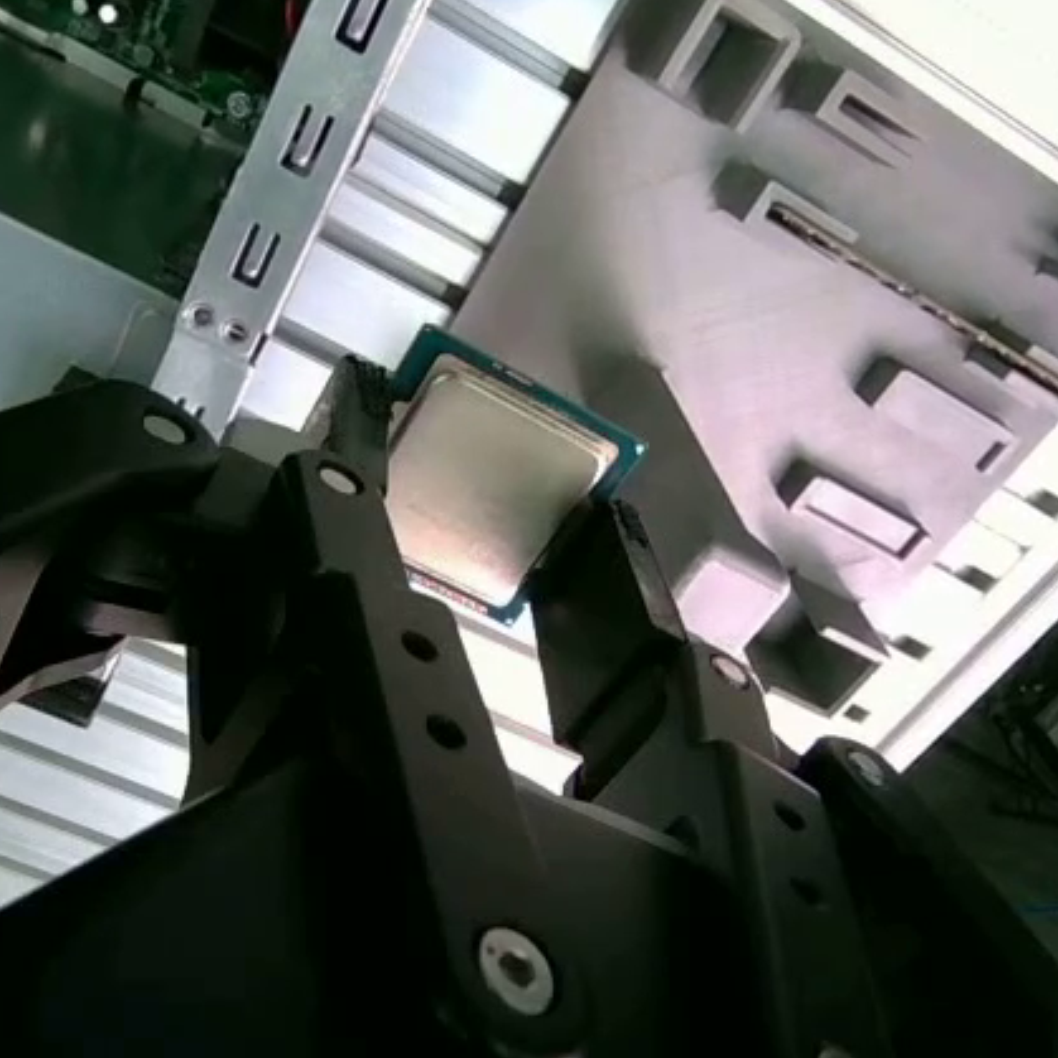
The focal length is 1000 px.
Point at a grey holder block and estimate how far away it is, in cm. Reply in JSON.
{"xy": [728, 49], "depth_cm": 29.5}
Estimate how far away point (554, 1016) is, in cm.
6.3
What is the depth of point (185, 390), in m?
0.194
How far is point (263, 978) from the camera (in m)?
0.064
